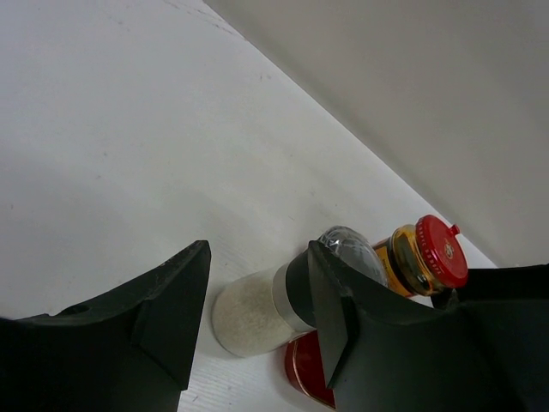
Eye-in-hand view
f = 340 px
1. So how far away from us is point (x=230, y=330) in this picture in mm? Roughly is fine. Just the number.
255
2. So how far away from us is point (x=399, y=224) in this picture in mm? Roughly is fine. Just the number.
560
3. So how far away from us is point (x=75, y=318) in this picture in mm? Roughly is fine. Just the number.
65
4. So how far away from us is point (x=230, y=216) in this picture in mm? Roughly is fine. Just the number.
336
5. So how far away from us is point (x=496, y=295) in this picture in mm? Roughly is fine. Just the number.
282
6. So how far away from us is point (x=156, y=51) in this picture in mm? Roughly is fine. Just the number.
378
7. camera to point (x=449, y=370) distance pls
Use mm. Roughly is fine. Just the number.
41
